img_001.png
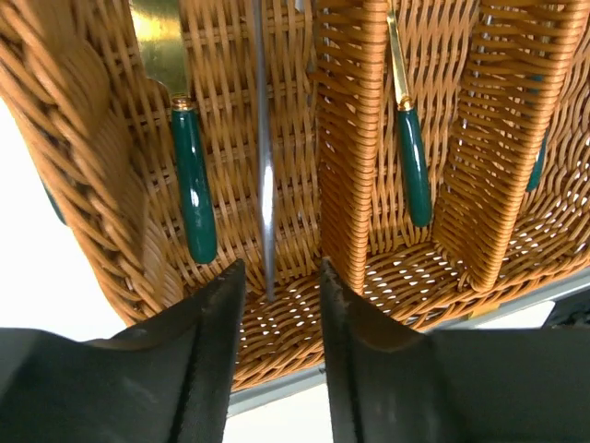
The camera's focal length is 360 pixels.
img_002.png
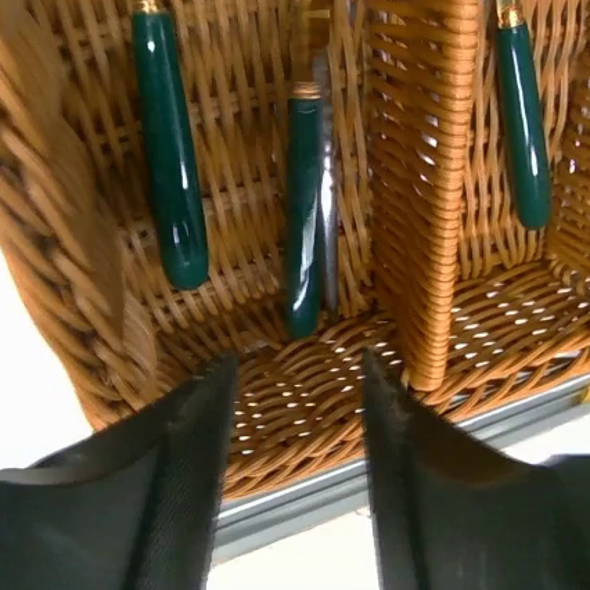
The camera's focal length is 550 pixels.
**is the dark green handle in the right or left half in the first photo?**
left

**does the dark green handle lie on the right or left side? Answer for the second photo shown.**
left

